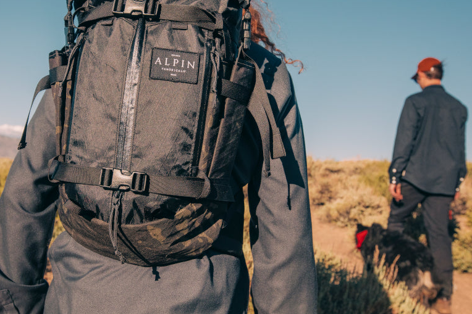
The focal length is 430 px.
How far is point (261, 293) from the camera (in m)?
0.957
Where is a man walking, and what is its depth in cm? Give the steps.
Position in the image: (430, 169)
Opposite edges: (426, 59), (438, 311)
Apparent span = sqrt((438 - 426)**2 + (311 - 59)**2) = 252 px
Actual span ~ 147.6 cm
Depth = focal length * actual span / apparent span = 430 * 147.6 / 252 = 251.9 cm
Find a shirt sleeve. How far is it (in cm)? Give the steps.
Position in the image: (403, 141)
Opposite edges: (394, 184), (412, 100)
Apparent span = sqrt((412 - 394)**2 + (184 - 100)**2) = 86 px
Actual span ~ 50.3 cm
Depth = focal length * actual span / apparent span = 430 * 50.3 / 86 = 251.5 cm
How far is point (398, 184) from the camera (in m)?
2.591
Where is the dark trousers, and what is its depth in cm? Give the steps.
Position in the image: (432, 229)
Opposite edges: (409, 183), (451, 293)
Apparent span = sqrt((451 - 409)**2 + (293 - 183)**2) = 118 px
Actual span ~ 67.5 cm
Depth = focal length * actual span / apparent span = 430 * 67.5 / 118 = 246.0 cm
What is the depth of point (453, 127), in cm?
249.7
